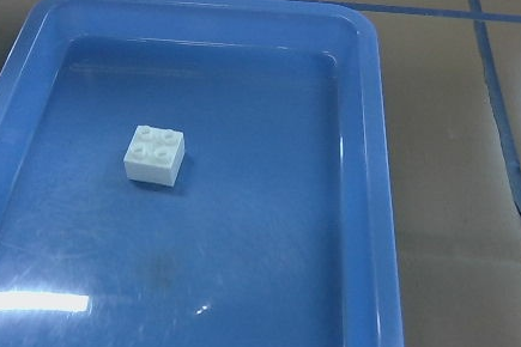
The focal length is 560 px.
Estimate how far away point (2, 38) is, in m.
0.459
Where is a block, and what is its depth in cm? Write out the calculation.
Position in the image: (153, 157)
Edges: (127, 150), (181, 160)
Size in pixels = √((181 - 127)² + (160 - 150)²) = 55 px
Real size ≈ 3.6 cm
Distance from the camera = focal length · real size / size in pixels = 560 · 3.6 / 55 = 36.7 cm
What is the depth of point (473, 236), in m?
0.358
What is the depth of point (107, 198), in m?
0.369
